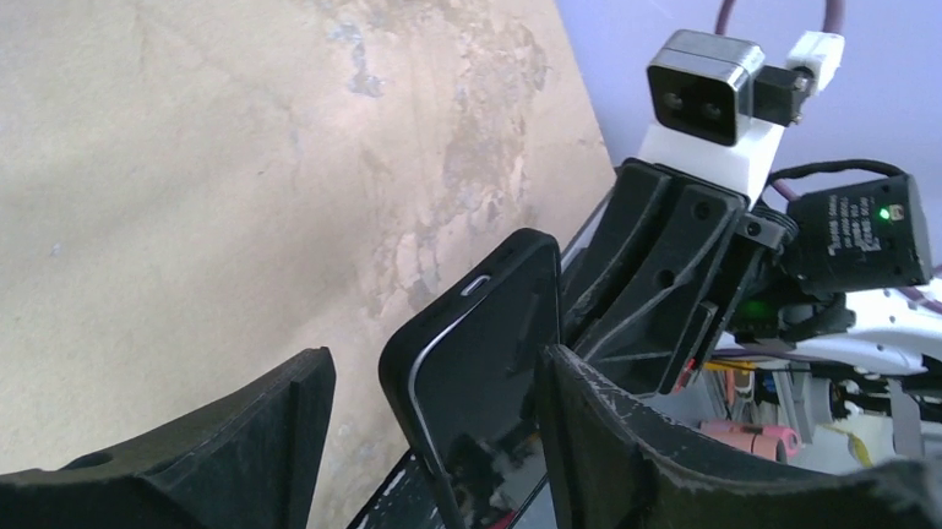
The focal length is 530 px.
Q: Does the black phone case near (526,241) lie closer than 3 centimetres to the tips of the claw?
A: No.
